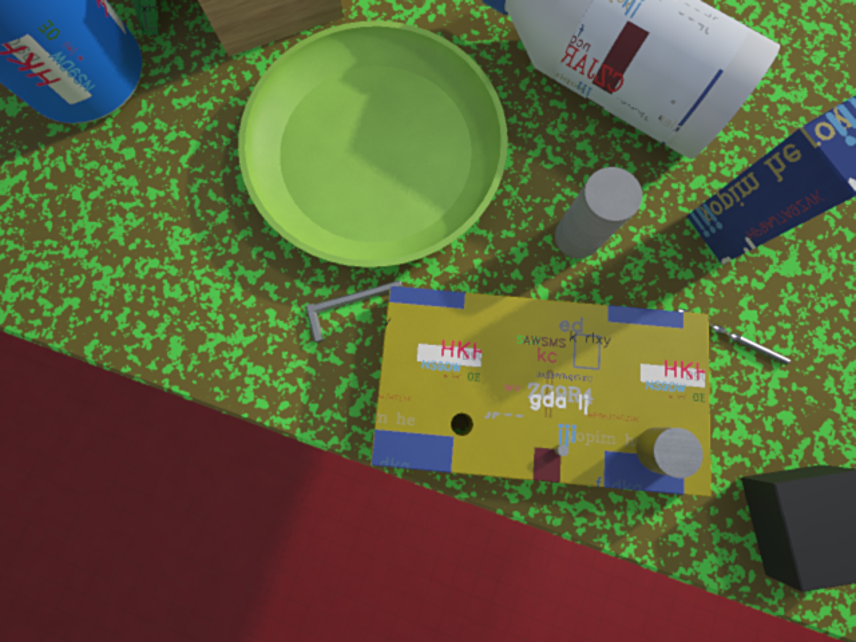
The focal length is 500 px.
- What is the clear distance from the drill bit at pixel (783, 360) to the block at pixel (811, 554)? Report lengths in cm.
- 5 cm
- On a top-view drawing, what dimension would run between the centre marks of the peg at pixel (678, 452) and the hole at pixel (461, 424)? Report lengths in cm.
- 9 cm
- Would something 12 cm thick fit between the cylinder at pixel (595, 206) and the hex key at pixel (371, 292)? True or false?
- false
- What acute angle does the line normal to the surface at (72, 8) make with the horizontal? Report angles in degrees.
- 0 degrees
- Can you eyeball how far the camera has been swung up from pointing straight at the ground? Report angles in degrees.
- 11 degrees
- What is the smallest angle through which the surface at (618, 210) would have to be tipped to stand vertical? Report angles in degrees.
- 90 degrees
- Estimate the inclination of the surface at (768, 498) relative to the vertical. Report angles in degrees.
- 0 degrees
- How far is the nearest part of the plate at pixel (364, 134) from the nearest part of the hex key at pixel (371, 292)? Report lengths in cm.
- 1 cm
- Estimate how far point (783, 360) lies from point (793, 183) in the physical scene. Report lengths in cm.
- 9 cm
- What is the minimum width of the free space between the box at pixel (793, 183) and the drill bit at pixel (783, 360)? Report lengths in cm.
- 3 cm
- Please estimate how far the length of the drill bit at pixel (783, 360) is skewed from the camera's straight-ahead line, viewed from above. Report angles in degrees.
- 64 degrees
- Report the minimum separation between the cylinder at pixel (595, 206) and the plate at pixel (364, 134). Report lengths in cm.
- 4 cm
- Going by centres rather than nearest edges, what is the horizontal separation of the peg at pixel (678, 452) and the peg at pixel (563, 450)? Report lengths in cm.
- 4 cm
